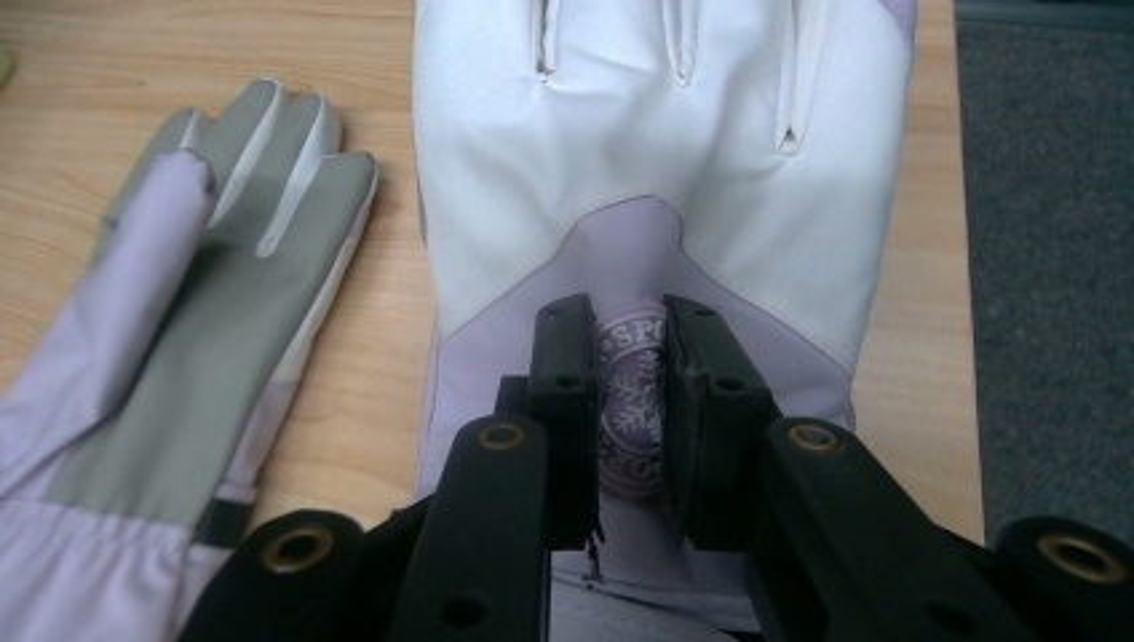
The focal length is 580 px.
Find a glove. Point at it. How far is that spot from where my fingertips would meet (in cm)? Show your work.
Where the fingertips would meet: pixel (612, 354), depth ≈ 11.2 cm
Glove: pixel (143, 407), depth ≈ 19.6 cm
Forward = object depth - fingertip depth = 19.6 - 11.2 = 8.4 cm
Right of the fingertips ≈ -15.3 cm
Down from the fingertips ≈ 2.3 cm
Total distance = √(forward² + right² + down²) = √(8.4² + (-15.3)² + 2.3²) = 17.6 cm
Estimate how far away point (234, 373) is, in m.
0.20
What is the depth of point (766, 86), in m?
0.10
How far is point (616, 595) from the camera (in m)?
0.09
